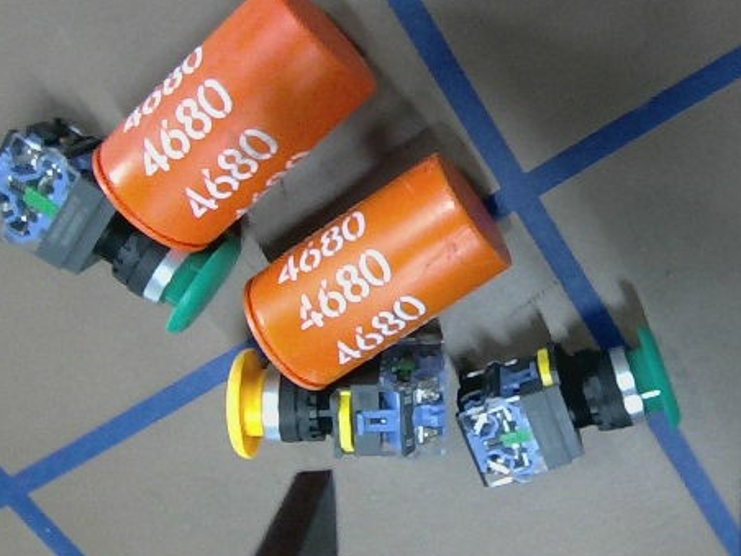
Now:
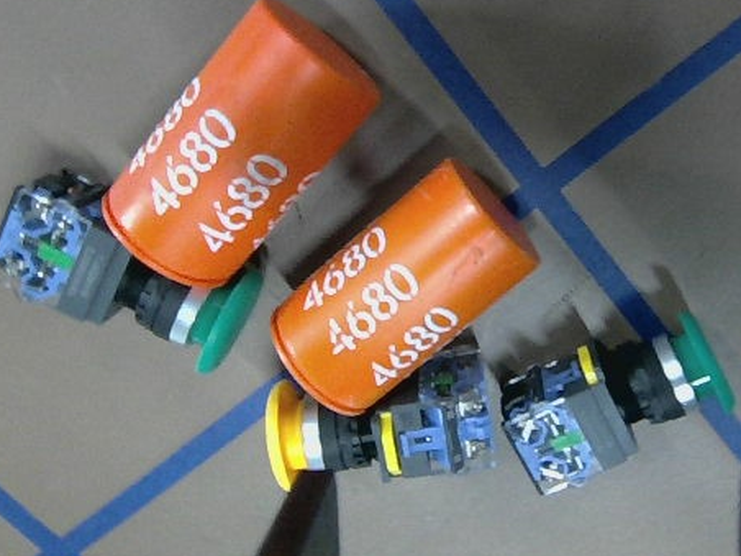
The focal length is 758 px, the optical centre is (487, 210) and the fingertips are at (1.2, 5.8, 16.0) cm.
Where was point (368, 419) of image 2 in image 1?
[327, 394]
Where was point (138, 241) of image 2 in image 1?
[124, 198]
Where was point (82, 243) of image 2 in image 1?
[69, 193]
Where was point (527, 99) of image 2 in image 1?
[517, 105]
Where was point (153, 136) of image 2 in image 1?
[150, 98]
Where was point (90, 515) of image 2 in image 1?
[43, 458]
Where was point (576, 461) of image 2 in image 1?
[523, 458]
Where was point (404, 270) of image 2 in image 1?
[379, 256]
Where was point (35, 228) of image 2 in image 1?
[23, 173]
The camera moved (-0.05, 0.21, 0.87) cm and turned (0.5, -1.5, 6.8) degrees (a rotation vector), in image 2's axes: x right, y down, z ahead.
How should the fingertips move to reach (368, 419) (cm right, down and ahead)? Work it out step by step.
Match in image 1: (327, 394)
Lens distortion: small
Corrected for the turn = (327, 394) rotated by (-0.5, 1.5, -6.8) degrees = (370, 417)
Shift in x = 370 − 368 = 2 px, too small to triangulate
Depth by eye ≈ 25.8 cm
Right of the camera = (x − centre x) × depth ÷ focal length = (368 − 487) × 25.8 ÷ 758 = -4.1 cm
Down from the camera = (y − centre y) × depth ÷ focal length = (419 − 210) × 25.8 ÷ 758 = 7.1 cm
From the fingertips = (right, down, depth) − fingertips = (-4.1, 7.1, 25.8) − (1.2, 5.8, 16.0) = (-5.3, 1.3, 9.8) cm
Between the fingers? no
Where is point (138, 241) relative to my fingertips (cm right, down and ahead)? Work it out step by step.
Match in image 1: (124, 198)
Lens distortion: small
Corrected for the turn = (124, 198) rotated by (-0.5, 1.5, -6.8) degrees = (150, 246)
Shift in x = 150 − 138 = 12 px
Pixels from centre = 150 − 487 = -337 px
Depth = (focal length × move right − pixels from centre × move ahead) ÷ shift = (758 × (-0.05) − (-337) × 0.87) ÷ 12 = (-37.9 − (-293.19)) ÷ 12 = 255.29 ÷ 12 = 21.3 cm
Right of the camera = (x − centre x) × depth ÷ focal length = (138 − 487) × 21.3 ÷ 758 = -9.8 cm
Down from the camera = (y − centre y) × depth ÷ focal length = (241 − 210) × 21.3 ÷ 758 = 0.9 cm
From the fingertips = (right, down, depth) − fingertips = (-9.8, 0.9, 21.3) − (1.2, 5.8, 16.0) = (-11.0, -4.9, 5.3) cm
Between the fingers? no
